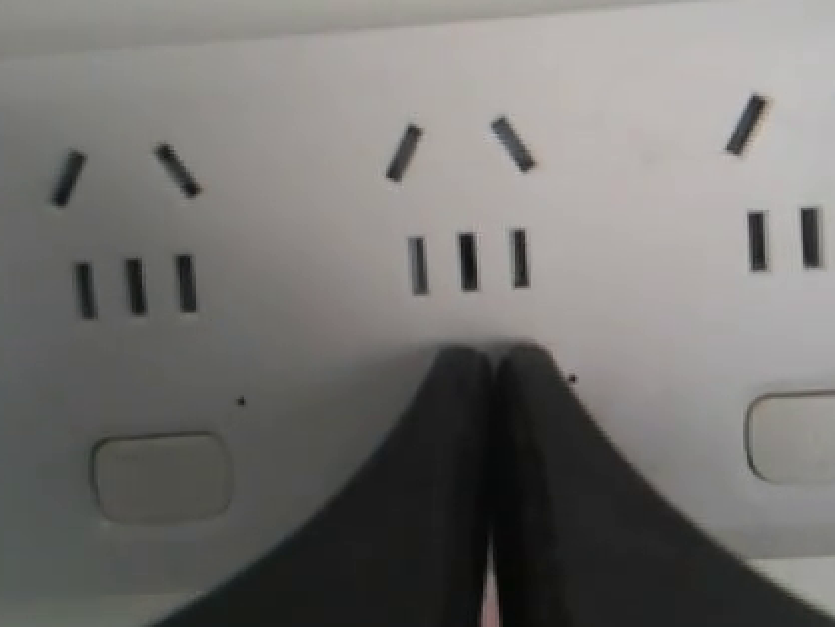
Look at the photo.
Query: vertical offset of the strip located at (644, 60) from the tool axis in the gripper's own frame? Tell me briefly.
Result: Go 4.8 cm up.
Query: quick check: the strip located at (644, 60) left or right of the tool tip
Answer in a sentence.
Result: To line up with the strip located at (644, 60), the gripper must shift right.
